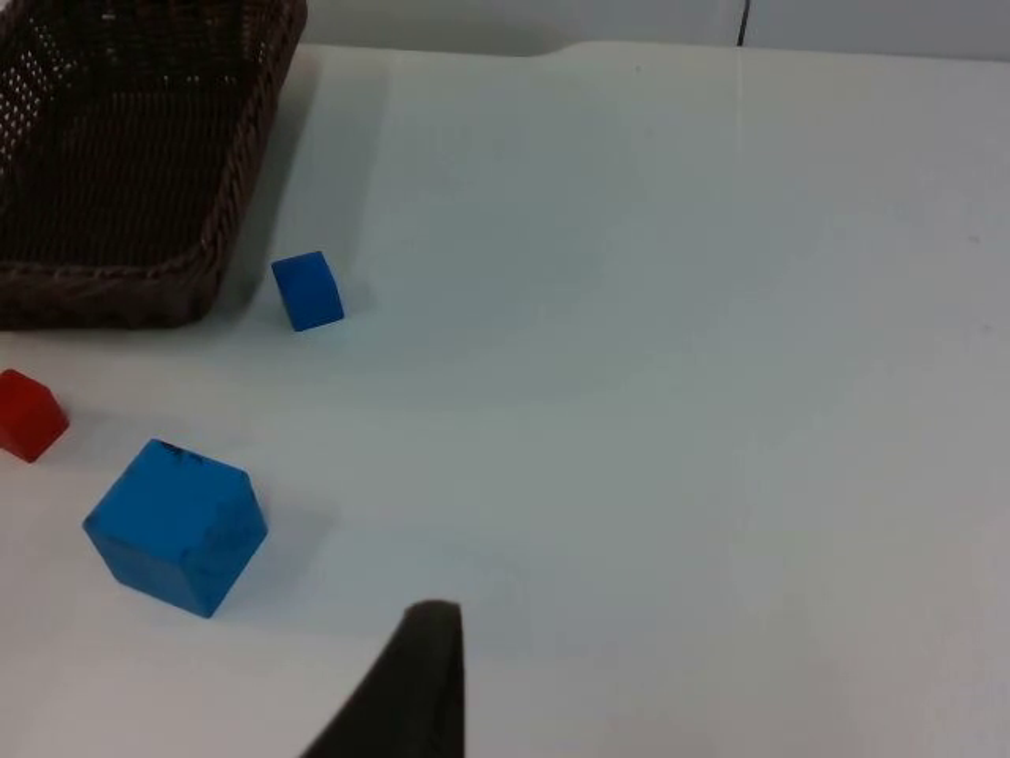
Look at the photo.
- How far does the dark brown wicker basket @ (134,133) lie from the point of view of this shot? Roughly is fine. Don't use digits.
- Six hundred forty-five millimetres
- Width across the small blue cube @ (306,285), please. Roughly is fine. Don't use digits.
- Twenty-nine millimetres
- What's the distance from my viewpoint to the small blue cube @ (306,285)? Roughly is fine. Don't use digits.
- Five hundred sixteen millimetres
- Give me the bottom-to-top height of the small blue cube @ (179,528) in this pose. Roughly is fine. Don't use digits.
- Forty-nine millimetres
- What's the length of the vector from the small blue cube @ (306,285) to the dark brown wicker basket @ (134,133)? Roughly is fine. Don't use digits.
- Two hundred twenty-three millimetres
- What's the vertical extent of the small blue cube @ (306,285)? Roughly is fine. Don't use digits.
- Thirty-one millimetres
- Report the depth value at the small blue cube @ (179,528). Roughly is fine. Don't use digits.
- Three hundred ninety-five millimetres
